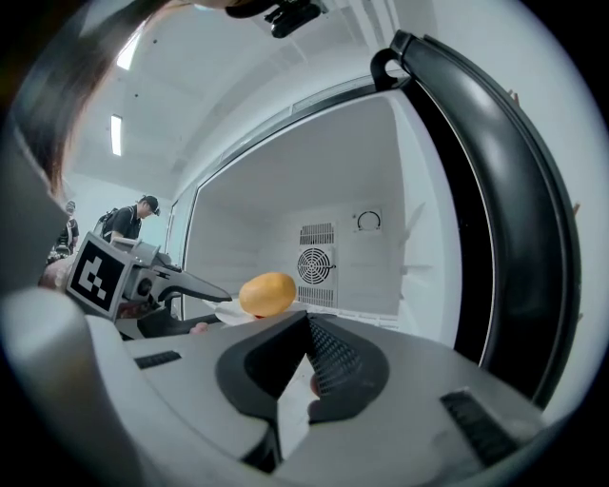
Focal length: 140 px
> how far is the round fan grille seen at <313, 265> from the spot at pixel <318, 142> in real life
Options: 72 mm | 240 mm | 40 mm | 132 mm
240 mm
> Compute the depth of the round fan grille seen at <313, 265> in camera coordinates.
Options: 850 mm | 193 mm | 519 mm | 316 mm
316 mm
> Camera distance of the food seen at <267, 293>?
Options: 80 mm | 176 mm
176 mm
